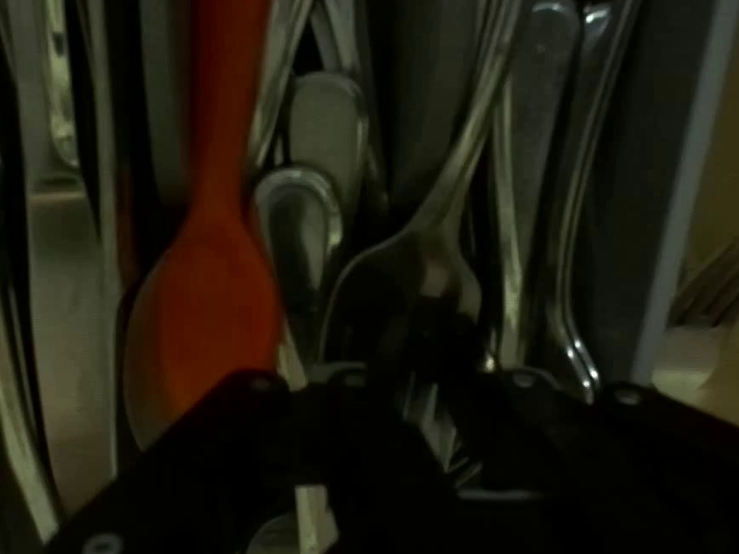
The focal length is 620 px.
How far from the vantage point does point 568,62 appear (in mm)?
163

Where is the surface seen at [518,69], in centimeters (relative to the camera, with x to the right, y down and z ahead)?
(3.6, -5.1, 15.9)

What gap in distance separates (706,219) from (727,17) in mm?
79

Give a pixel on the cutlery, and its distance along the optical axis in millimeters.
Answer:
(65, 336), 154 millimeters

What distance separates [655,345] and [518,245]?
0.143ft

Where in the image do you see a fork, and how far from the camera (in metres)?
[691, 350], 0.221 metres

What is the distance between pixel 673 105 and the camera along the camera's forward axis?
0.510ft

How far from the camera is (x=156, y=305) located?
15.1 centimetres

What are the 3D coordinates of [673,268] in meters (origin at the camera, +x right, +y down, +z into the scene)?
(0.075, -0.002, 0.166)

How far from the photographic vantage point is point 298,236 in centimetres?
15.6

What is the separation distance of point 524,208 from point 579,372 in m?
0.05

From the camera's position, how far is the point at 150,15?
0.415 ft

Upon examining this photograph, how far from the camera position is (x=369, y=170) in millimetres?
161

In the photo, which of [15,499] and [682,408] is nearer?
[682,408]

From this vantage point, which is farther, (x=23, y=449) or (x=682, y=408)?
(x=23, y=449)

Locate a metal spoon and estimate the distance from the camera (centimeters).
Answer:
(389, 277), 16.4 centimeters

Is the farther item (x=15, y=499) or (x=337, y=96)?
(x=15, y=499)

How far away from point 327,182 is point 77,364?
0.267ft

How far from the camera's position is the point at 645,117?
0.16 meters

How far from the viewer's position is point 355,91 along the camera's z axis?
0.15 meters
